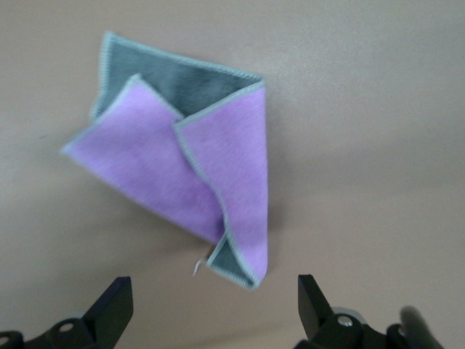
(1) How far to the left or right of where the gripper is pointing is the towel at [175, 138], in cm? Count right as positive.
Solution: -4
(2) The towel — how far ahead of the fingertips along the approach axis, in cm?
Solution: 11
(3) Report the towel's offset above or below the gripper's aim line in the tool frame. (in cm) Use signs: + is up.
Solution: +8
